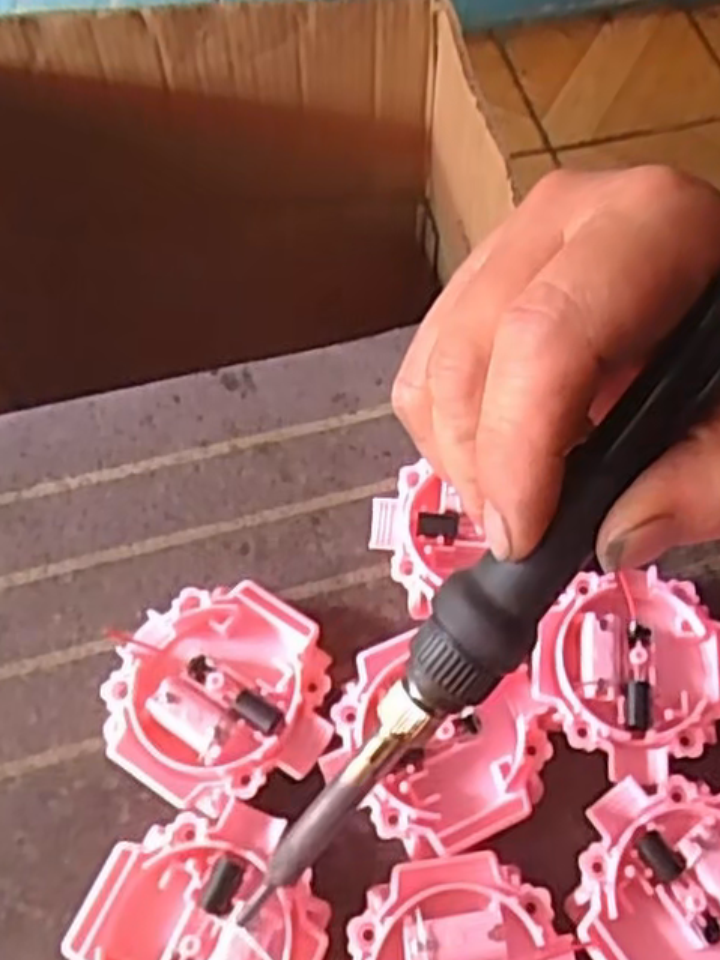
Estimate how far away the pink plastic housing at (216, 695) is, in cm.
24.6
